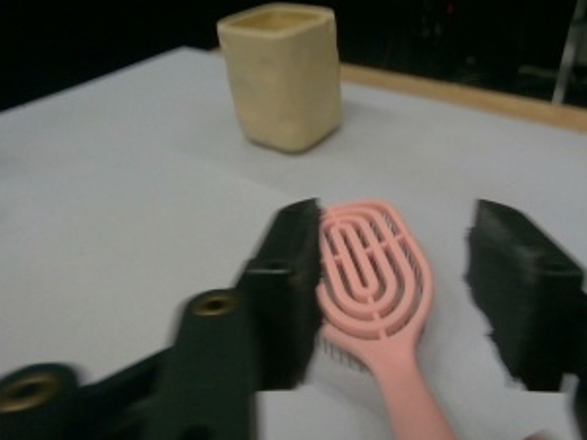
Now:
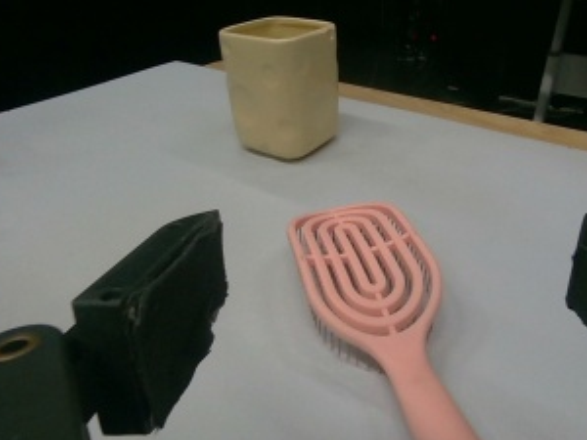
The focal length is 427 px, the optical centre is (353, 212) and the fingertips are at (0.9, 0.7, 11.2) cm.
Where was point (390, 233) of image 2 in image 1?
[385, 234]
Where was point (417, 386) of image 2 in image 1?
[403, 390]
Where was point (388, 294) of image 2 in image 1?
[380, 297]
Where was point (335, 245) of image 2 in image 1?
[330, 247]
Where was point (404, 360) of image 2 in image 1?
[392, 365]
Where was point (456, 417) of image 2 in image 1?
[438, 419]
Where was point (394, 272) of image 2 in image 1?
[386, 274]
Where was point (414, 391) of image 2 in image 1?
[399, 395]
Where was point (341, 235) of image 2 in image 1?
[337, 236]
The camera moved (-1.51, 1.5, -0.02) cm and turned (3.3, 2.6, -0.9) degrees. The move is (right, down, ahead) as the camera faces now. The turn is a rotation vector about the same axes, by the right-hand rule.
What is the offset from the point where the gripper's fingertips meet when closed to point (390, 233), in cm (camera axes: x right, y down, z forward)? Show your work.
Same point in image 1: (385, 234)
Lens distortion: small
Corrected for the turn = (385, 234) rotated by (-3.3, -2.6, 0.9) degrees = (365, 259)
Disparity in y = 259 - 233 = 26 px
Pixels from centre = 259 - 212 = 47 px
Depth = (focal length * move down - pixels from centre * move ahead) / disparity = (427 * 1.5 - 47 * (-0.02)) / 26 = (640.5 - (-0.94)) / 26 = 641.44 / 26 = 24.7 cm
Right of the camera = (x - centre x) * depth / focal length = (390 - 353) * 24.7 / 427 = 2.1 cm
Down from the camera = (y - centre y) * depth / focal length = (233 - 212) * 24.7 / 427 = 1.2 cm
Offset = (right, down, depth) - fingertips = (2.1, 1.2, 24.7) - (0.9, 0.7, 11.2) = (1.2, 0.5, 13.5) cm
If I closed now, would that point be between the fingertips? no
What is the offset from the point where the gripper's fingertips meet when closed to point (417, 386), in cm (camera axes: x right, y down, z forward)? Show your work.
Same point in image 1: (403, 390)
Lens distortion: small
Corrected for the turn = (403, 390) rotated by (-3.3, -2.6, 0.9) degrees = (381, 419)
Disparity in x = 381 - 417 = -36 px
Pixels from centre = 381 - 353 = 28 px
Depth = (focal length * move right - pixels from centre * move ahead) / disparity = (427 * (-1.51) - 28 * (-0.02)) / (-36) = (-644.77 - (-0.56)) / (-36) = -644.21 / (-36) = 17.9 cm
Right of the camera = (x - centre x) * depth / focal length = (417 - 353) * 17.9 / 427 = 2.7 cm
Down from the camera = (y - centre y) * depth / focal length = (386 - 212) * 17.9 / 427 = 7.3 cm
Offset = (right, down, depth) - fingertips = (2.7, 7.3, 17.9) - (0.9, 0.7, 11.2) = (1.8, 6.6, 6.7) cm
If I closed now, would that point be between the fingertips? no
